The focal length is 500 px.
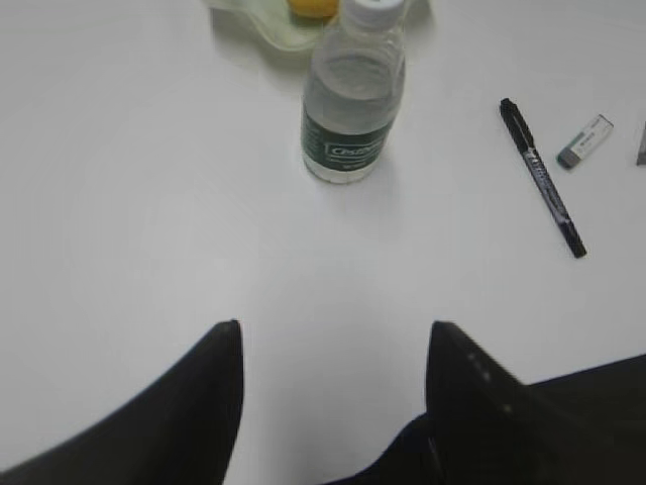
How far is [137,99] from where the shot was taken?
1.297ft

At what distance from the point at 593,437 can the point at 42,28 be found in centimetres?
47.6

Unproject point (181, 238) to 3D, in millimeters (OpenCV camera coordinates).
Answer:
(-102, 10, 356)

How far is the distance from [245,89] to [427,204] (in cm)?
17.4

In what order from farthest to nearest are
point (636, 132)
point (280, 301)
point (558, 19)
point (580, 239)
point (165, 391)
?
point (558, 19) → point (636, 132) → point (580, 239) → point (280, 301) → point (165, 391)

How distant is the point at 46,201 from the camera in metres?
0.359

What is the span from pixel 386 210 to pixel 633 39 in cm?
29.5

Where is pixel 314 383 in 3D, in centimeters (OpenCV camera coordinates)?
(-0.6, 10.4, 32.7)

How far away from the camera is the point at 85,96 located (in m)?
0.393

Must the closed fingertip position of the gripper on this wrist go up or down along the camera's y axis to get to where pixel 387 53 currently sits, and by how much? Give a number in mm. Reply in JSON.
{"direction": "up", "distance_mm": 125}

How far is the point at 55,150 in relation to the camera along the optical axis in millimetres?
374

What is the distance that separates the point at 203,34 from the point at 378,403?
32.5 centimetres

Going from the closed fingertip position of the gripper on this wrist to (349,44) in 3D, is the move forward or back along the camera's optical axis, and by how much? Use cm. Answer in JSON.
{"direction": "forward", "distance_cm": 13.7}

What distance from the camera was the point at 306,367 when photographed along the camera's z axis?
0.331 metres

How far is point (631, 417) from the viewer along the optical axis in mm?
335

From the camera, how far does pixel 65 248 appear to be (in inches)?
13.66

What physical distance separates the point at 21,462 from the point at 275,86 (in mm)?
313

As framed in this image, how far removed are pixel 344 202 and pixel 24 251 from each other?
0.743 feet

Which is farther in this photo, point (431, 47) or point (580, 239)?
point (431, 47)

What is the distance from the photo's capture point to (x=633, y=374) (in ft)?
1.136

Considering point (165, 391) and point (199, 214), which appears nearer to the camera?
point (165, 391)

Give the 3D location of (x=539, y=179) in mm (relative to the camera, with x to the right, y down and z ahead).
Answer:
(169, -36, 391)

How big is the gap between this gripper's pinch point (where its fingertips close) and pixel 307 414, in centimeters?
21.9

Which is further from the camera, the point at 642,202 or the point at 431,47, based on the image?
the point at 431,47

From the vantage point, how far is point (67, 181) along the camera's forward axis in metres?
0.365

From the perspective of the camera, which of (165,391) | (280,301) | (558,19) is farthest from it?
(558,19)

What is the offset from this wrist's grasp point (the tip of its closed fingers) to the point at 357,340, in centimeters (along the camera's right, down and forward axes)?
(2.1, 4.3, 22.0)
